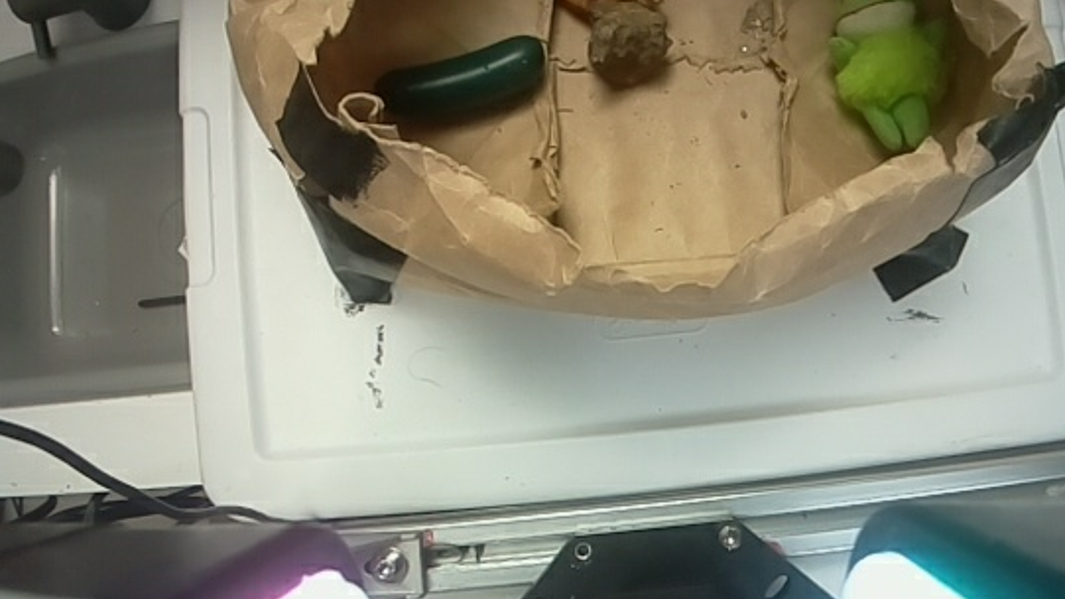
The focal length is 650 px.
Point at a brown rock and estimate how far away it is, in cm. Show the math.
Pixel: (626, 42)
Opposite edges: (625, 88), (633, 2)
Apparent size = √((633 - 625)² + (88 - 2)²) = 86 px
Actual size ≈ 3.5 cm
Depth = focal length · actual size / apparent size = 650 · 3.5 / 86 = 26.5 cm
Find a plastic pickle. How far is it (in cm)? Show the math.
Pixel: (463, 75)
Opposite edges: (457, 56), (474, 116)
Apparent size = √((474 - 457)² + (116 - 56)²) = 62 px
Actual size ≈ 2.5 cm
Depth = focal length · actual size / apparent size = 650 · 2.5 / 62 = 26.2 cm
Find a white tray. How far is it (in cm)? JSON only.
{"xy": [634, 389], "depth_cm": 28.3}
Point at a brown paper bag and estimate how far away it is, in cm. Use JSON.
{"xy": [479, 229], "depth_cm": 16.5}
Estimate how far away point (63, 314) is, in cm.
30.1
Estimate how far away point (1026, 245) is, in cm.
28.2
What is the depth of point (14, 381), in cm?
29.9
